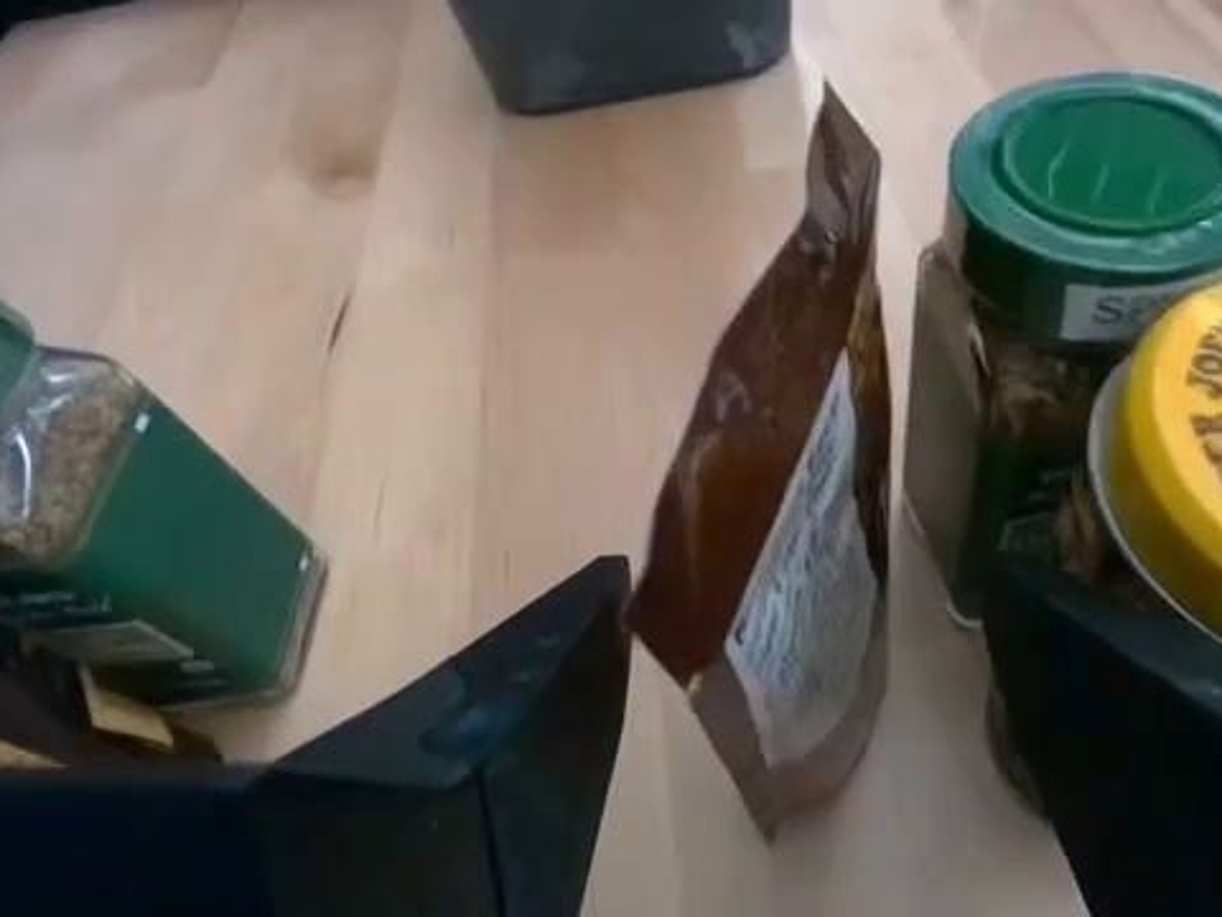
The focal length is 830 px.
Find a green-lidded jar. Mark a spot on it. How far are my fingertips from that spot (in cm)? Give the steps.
Where the fingertips would meet: at (801, 604), depth ≈ 10.9 cm
Green-lidded jar: at (92, 531), depth ≈ 14.5 cm
Ahead = object depth − fingertip depth = 14.5 − 10.9 = 3.6 cm
Right of the fingertips ≈ -12.1 cm
Down from the fingertips ≈ -0.7 cm
Total distance = √(ahead² + right² + down²) = √(3.6² + (-12.1)² + (-0.7)²) = 12.6 cm
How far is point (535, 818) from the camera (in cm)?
7.0
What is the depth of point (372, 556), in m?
0.219
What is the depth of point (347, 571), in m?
0.217
